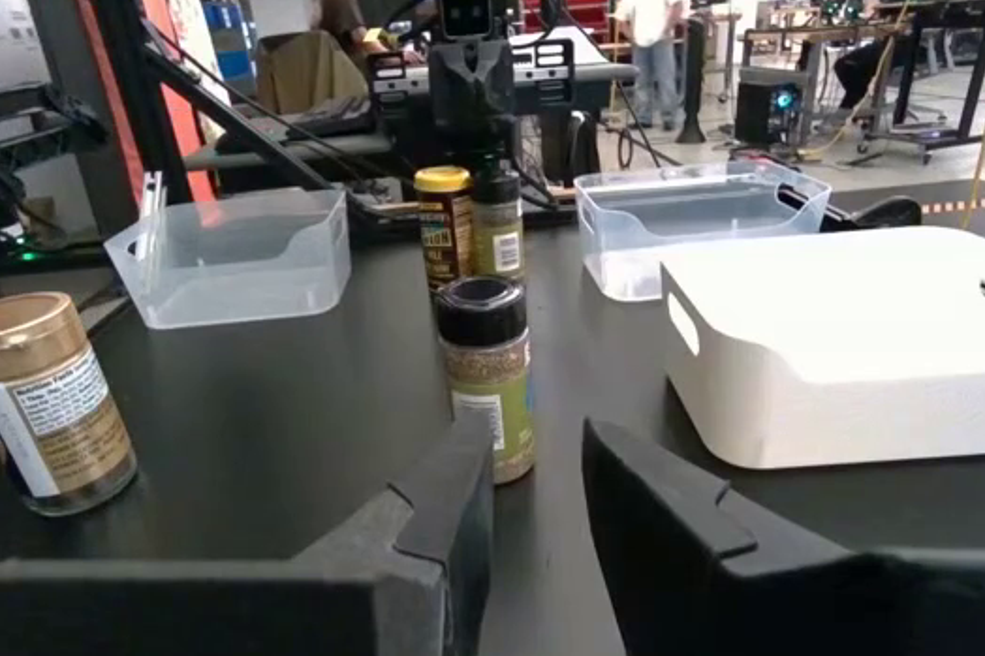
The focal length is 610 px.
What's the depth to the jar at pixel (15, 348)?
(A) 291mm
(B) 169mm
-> (A)
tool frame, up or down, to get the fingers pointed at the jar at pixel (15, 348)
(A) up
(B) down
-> (B)
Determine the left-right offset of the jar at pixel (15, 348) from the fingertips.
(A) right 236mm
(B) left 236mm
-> (B)
